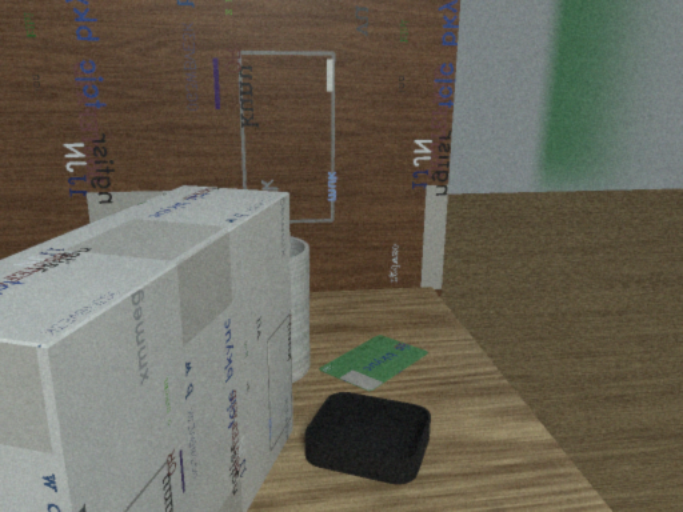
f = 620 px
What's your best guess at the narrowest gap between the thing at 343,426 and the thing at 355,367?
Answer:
roughly 1.3 inches
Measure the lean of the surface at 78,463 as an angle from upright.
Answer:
roughly 0°
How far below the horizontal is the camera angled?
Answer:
roughly 18°
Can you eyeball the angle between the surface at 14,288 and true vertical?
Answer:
roughly 90°
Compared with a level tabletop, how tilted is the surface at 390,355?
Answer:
roughly 0°
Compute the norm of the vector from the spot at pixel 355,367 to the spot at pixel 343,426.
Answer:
roughly 3.4 inches
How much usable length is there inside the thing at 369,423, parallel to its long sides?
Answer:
roughly 2.8 inches
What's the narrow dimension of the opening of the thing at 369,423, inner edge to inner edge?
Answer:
roughly 2.4 inches
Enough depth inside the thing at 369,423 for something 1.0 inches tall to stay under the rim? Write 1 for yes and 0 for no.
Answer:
0
